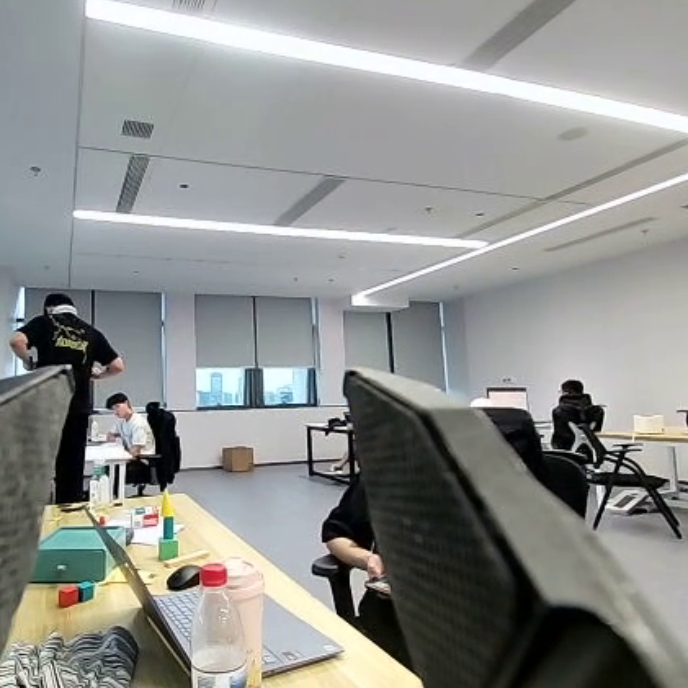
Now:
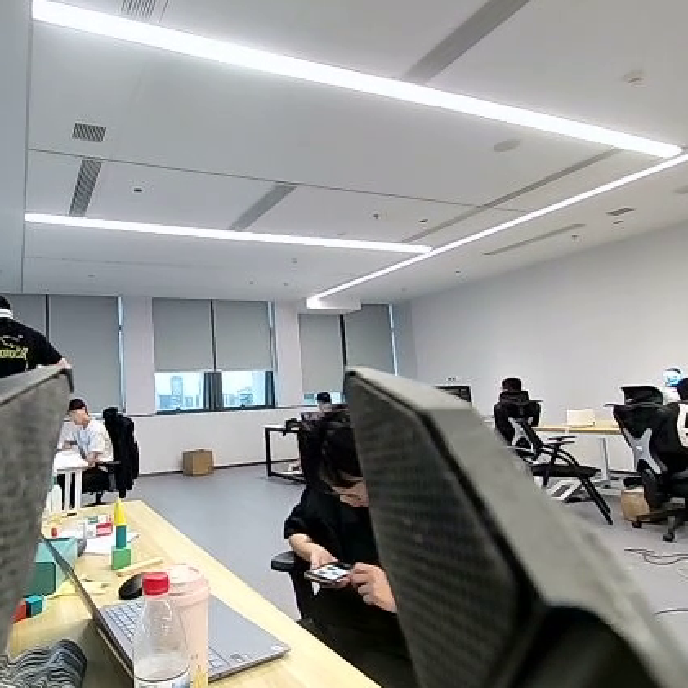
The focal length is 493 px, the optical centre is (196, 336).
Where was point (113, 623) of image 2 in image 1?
[164, 613]
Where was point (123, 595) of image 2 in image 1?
[171, 586]
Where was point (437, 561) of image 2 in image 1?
on the gripper
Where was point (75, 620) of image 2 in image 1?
[126, 607]
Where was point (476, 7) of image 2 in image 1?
out of view
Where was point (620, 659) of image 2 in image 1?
on the gripper
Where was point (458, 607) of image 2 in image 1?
on the gripper
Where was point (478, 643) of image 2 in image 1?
on the gripper
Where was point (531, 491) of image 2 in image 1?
on the gripper
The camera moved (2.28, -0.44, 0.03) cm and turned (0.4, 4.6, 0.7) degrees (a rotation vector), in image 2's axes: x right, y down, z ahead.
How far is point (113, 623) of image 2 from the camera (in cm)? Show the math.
Match in image 1: (164, 613)
Lens distortion: small
Without the rotation = (164, 613) rotated by (-0.4, -4.6, -0.7) degrees = (127, 620)
Shift in x = 127 - 113 = 14 px
Pixels from centre = 127 - 196 = -69 px
Depth = (focal length * move right - pixels from centre * move ahead) / shift = (493 * 2.28 - (-69) * 0.03) / 14 = (1124.04 - (-2.07)) / 14 = 1126.11 / 14 = 80.4 cm
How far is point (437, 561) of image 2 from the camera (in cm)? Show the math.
Match in image 1: it moves with the camera, so can't triangulate
Estimated depth: about 6.4 cm
